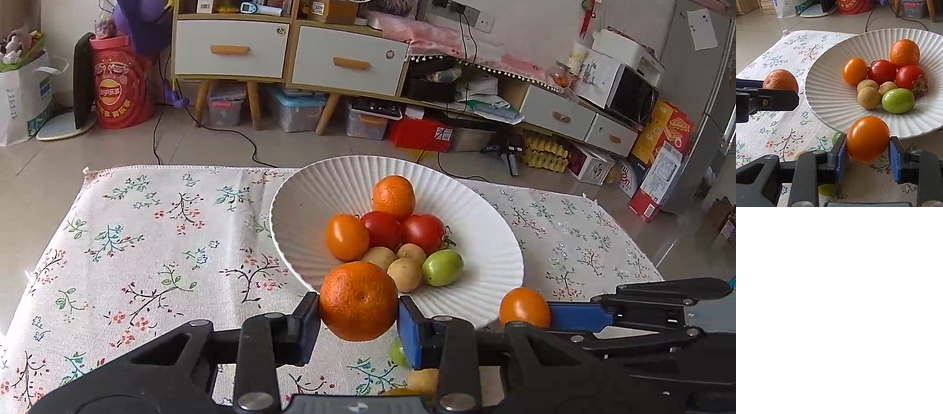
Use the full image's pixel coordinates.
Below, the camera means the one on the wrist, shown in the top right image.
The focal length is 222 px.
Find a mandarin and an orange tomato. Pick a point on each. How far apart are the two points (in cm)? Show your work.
Mandarin: pixel (904, 53), depth ≈ 27.0 cm
Orange tomato: pixel (868, 138), depth ≈ 12.6 cm
Offset across the image ≈ 8.7 cm
Depth offset = 27.0 - 12.6 = 14.4 cm
Total distance = √(offset across the image² + depth offset²) = √(8.7² + 14.4²) = 16.8 cm
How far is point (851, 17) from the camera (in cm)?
129.0
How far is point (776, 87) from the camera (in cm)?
18.5
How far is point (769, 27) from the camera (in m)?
1.44
